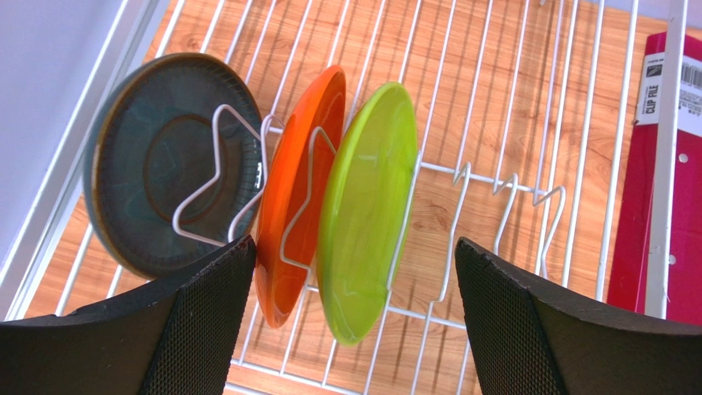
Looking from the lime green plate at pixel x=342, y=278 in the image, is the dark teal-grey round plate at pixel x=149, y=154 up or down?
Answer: up
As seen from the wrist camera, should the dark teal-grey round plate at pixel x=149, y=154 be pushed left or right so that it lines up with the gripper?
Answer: right
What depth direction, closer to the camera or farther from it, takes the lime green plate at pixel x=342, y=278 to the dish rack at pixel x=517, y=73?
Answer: farther
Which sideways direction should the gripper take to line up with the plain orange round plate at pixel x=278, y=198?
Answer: left
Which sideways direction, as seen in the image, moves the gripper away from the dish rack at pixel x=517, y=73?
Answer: left
